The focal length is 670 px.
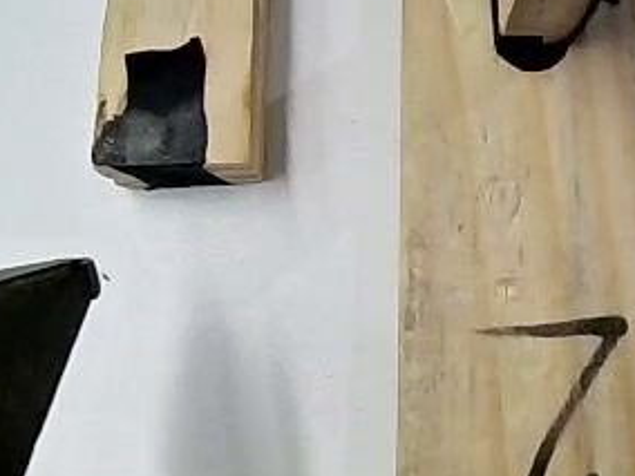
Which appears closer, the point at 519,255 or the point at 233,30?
the point at 519,255

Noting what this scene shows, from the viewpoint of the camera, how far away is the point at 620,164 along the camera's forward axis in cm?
10.0

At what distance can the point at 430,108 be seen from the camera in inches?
4.35

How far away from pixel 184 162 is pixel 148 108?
0.041ft

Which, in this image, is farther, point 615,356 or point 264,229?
point 264,229

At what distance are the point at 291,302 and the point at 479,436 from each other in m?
0.04

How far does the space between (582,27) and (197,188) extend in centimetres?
7.6

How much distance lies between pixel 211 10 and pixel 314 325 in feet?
0.20

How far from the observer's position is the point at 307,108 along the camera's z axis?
0.13 meters

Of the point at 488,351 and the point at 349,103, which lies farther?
the point at 349,103

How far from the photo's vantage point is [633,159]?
3.92 inches

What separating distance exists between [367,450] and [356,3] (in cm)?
8.7

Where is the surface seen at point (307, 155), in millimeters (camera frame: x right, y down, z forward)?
(-2, -16, 132)

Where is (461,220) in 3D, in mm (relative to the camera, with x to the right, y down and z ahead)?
(23, -3, 104)

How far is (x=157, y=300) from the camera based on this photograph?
13.2 centimetres

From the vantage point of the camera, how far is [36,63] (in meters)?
0.15

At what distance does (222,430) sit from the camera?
0.12 m

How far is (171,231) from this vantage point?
13.4 cm

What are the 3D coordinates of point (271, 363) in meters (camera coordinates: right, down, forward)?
(-0.008, 0.022, 0.125)

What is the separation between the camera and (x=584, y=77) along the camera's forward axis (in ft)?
0.34

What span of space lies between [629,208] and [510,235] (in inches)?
0.74
